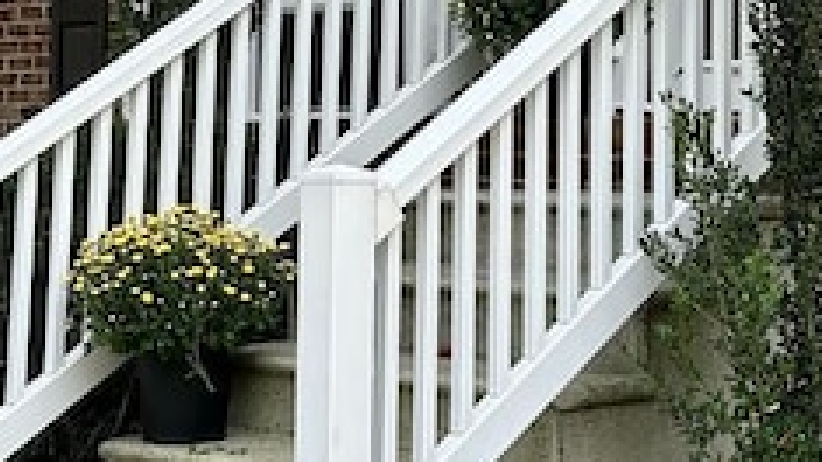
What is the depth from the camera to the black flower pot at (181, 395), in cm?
518.0
